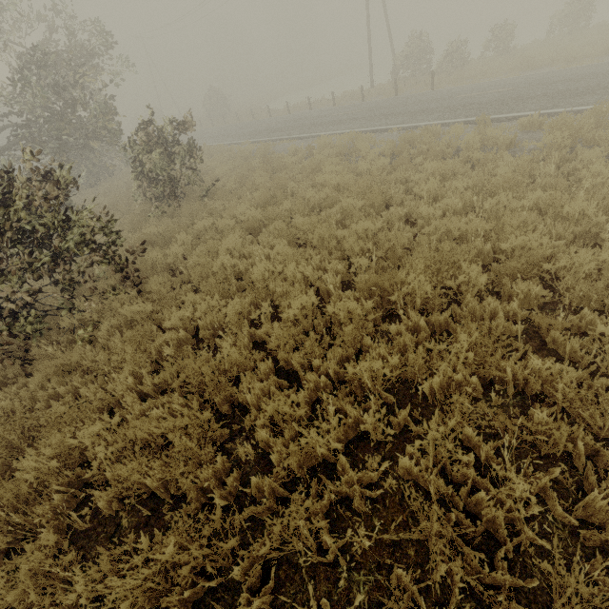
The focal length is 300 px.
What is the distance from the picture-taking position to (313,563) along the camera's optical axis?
104 inches

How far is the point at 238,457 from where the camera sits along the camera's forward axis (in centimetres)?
357

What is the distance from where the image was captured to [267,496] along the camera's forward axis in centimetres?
296

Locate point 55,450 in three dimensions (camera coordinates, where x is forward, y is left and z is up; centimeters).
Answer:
(367, 300, -176)

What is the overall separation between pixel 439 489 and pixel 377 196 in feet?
19.8

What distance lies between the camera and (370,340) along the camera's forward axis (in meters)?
4.07

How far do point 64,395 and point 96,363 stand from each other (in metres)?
0.66

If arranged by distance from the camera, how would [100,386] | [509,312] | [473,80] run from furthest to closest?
[473,80] → [100,386] → [509,312]

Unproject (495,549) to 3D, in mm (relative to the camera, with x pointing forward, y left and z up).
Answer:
(2439, -1528, -1963)

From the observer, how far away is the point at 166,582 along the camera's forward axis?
269cm

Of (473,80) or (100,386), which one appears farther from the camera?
(473,80)

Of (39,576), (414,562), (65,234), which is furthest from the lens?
(65,234)

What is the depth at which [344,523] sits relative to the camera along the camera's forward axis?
2.81 metres

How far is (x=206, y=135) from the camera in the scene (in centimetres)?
2706

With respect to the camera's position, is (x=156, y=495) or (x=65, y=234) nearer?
(x=156, y=495)

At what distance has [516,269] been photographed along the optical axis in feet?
14.0

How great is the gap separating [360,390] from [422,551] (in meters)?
1.58

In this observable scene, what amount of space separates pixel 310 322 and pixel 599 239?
478 centimetres

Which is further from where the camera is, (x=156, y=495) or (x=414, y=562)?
(x=156, y=495)

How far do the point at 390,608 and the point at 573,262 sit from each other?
4350 millimetres

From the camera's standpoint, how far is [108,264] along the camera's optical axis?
588 cm

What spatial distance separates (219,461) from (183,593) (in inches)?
40.1
